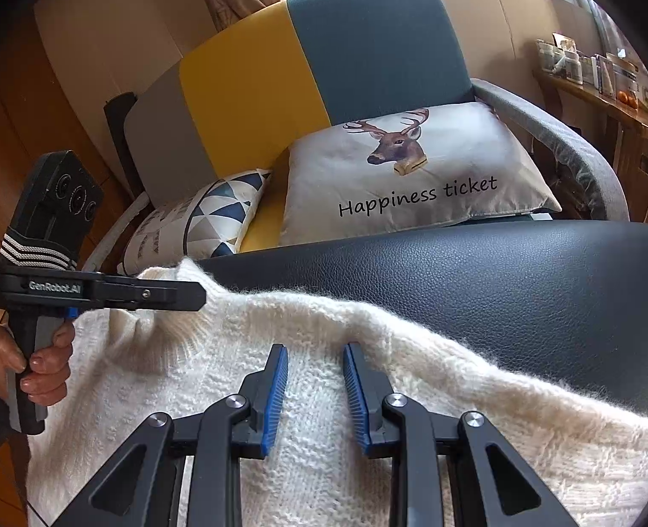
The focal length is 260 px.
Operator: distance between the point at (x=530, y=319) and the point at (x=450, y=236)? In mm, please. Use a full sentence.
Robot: The point at (x=530, y=319) and the point at (x=450, y=236) are 78 mm apart.
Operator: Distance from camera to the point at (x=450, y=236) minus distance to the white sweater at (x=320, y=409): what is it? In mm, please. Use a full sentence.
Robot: The point at (x=450, y=236) sits deeper in the scene than the white sweater at (x=320, y=409), by 59 mm.
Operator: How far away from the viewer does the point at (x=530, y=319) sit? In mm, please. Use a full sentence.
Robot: Looking through the camera, the point at (x=530, y=319) is about 103 mm away.
